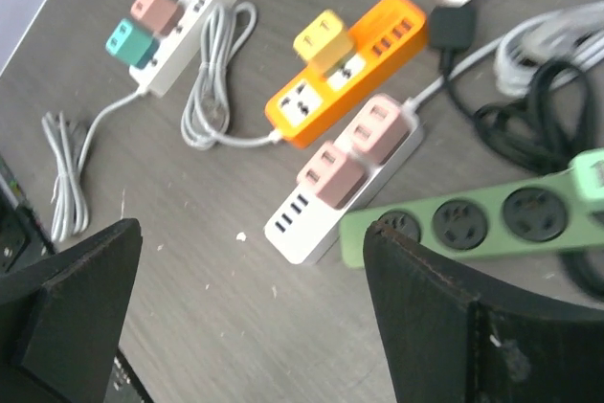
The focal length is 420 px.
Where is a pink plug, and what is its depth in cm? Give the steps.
Pixel: (334, 173)
Edges: (316, 196), (347, 155)
Size in pixels = √((347 - 316)² + (196 - 155)²) = 51 px
Physical size ≈ 3.8 cm
Distance from the camera = focal length · physical size / size in pixels = 420 · 3.8 / 51 = 31.3 cm
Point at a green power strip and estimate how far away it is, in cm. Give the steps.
Pixel: (525, 216)
Edges: (500, 186), (506, 256)
Size in pixels = √((506 - 500)² + (256 - 186)²) = 70 px
Physical size ≈ 4.6 cm
Distance from the camera = focal length · physical size / size in pixels = 420 · 4.6 / 70 = 27.6 cm
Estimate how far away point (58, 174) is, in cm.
53.7
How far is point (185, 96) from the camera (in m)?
0.500
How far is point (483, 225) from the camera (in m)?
0.275
